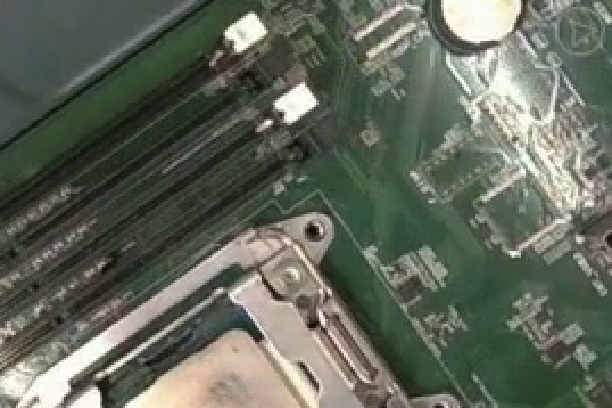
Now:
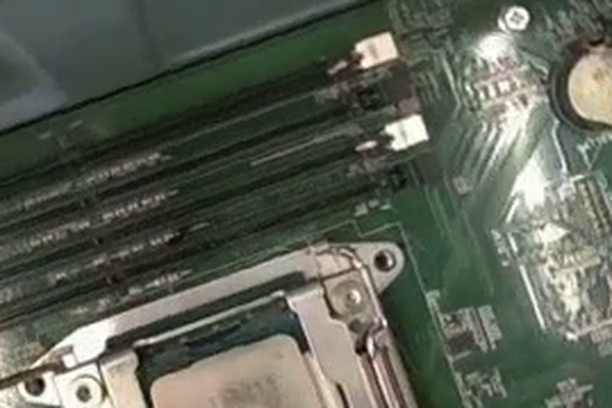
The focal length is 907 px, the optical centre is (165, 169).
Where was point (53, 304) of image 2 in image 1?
[7, 360]
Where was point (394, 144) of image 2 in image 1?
[287, 118]
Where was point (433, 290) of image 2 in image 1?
[369, 246]
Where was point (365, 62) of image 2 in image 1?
[238, 47]
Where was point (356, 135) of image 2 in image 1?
[253, 117]
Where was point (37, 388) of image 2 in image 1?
out of view
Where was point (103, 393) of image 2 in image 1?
out of view
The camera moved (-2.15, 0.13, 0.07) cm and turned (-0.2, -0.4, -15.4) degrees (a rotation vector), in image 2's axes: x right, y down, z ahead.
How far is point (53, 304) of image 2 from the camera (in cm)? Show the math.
Match in image 1: (7, 360)
Lens distortion: small
With the camera's turn undone = (7, 360) rotated by (0.2, 0.4, 15.4) degrees = (-31, 309)
Disparity in x = -31 - 53 = -84 px
Pixels from centre = -31 - 165 = -196 px
Depth = (focal length * move right - pixels from centre * move ahead) / disparity = (907 * (-2.15) - (-196) * 0.07) / (-84) = (-1950.05 - (-13.72)) / (-84) = -1936.33 / (-84) = 23.1 cm
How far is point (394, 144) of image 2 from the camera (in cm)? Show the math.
Match in image 1: (287, 118)
Lens distortion: small
With the camera's turn undone = (287, 118) rotated by (0.2, 0.4, 15.4) degrees = (303, 150)
Disparity in x = 303 - 394 = -91 px
Pixels from centre = 303 - 165 = 138 px
Depth = (focal length * move right - pixels from centre * move ahead) / disparity = (907 * (-2.15) - 138 * 0.07) / (-91) = (-1950.05 - 9.66) / (-91) = -1959.71 / (-91) = 21.5 cm
